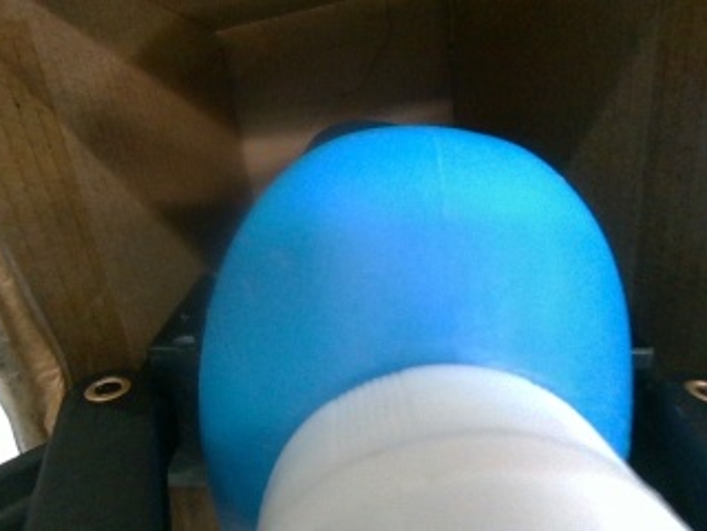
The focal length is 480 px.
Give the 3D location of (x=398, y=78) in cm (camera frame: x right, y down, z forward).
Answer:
(2.0, -8.5, 21.9)

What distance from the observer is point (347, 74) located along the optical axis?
21.8cm

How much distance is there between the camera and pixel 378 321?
0.060 m

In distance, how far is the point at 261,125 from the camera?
22.3cm

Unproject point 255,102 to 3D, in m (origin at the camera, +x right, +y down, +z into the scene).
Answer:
(-0.046, -0.075, 0.219)

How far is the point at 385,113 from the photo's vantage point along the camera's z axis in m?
0.223

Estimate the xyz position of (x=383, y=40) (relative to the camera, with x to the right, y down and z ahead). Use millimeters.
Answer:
(13, -100, 214)

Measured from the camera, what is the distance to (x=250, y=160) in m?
0.227

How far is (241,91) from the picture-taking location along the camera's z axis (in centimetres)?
21.6

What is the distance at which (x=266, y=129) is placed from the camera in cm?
22.4

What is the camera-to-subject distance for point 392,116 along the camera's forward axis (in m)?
0.223

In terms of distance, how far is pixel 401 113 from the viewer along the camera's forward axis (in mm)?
223
